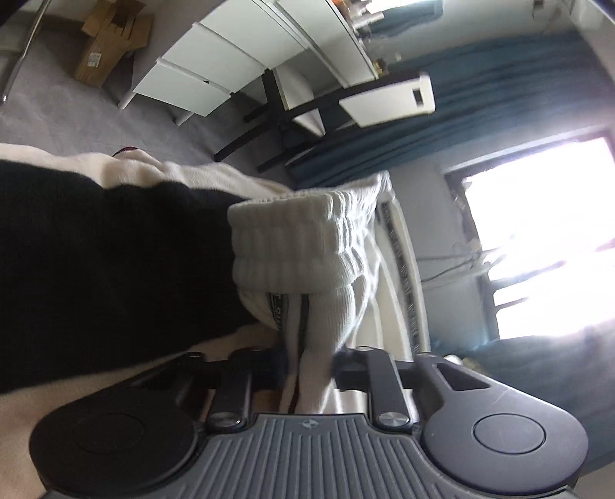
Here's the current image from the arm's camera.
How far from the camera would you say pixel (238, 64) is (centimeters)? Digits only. 82.0
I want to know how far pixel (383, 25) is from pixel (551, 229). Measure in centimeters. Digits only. 160.2
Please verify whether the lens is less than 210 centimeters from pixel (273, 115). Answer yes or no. yes
